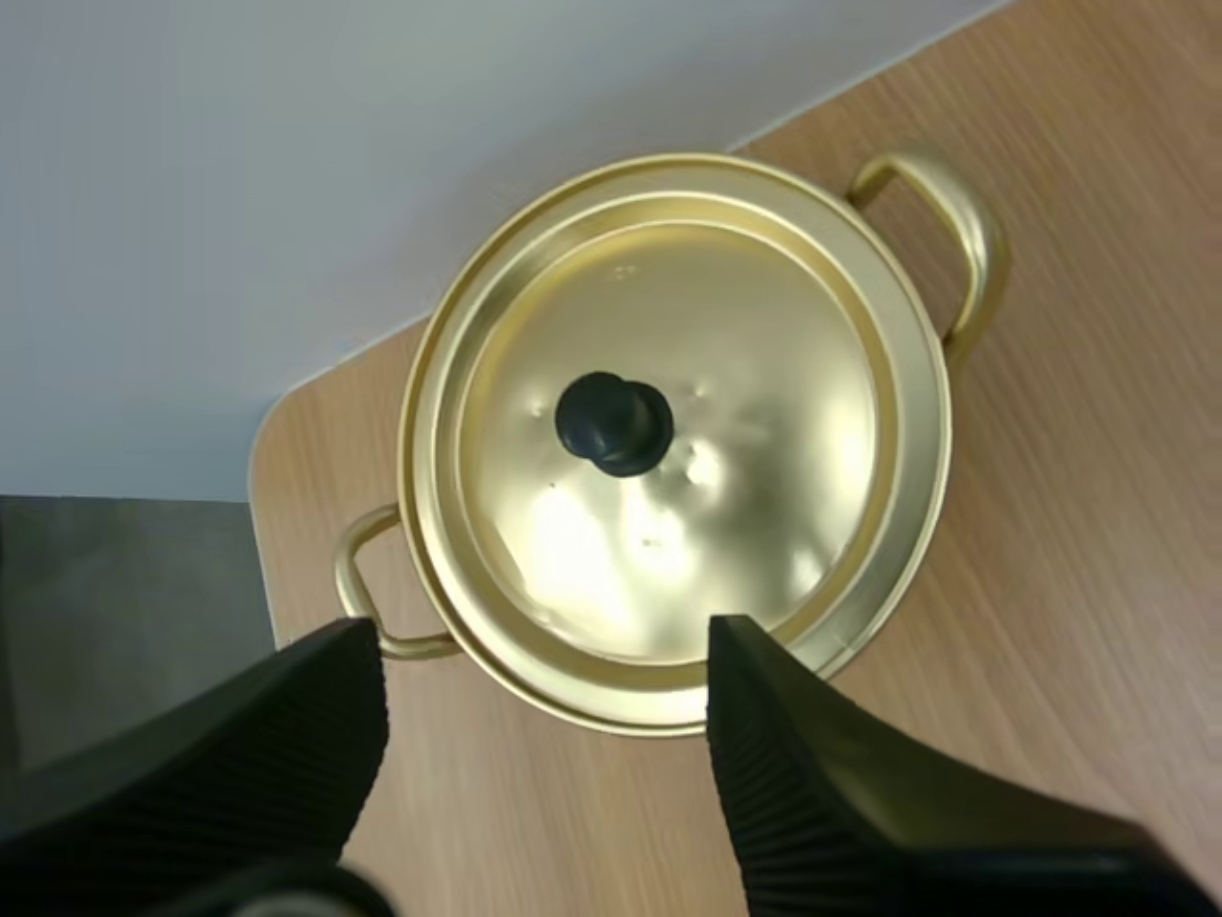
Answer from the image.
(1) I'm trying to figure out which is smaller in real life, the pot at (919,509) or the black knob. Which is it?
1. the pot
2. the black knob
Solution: 2.
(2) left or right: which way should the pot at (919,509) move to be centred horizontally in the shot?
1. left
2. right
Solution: 1.
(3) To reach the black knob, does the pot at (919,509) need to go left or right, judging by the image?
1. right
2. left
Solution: 2.
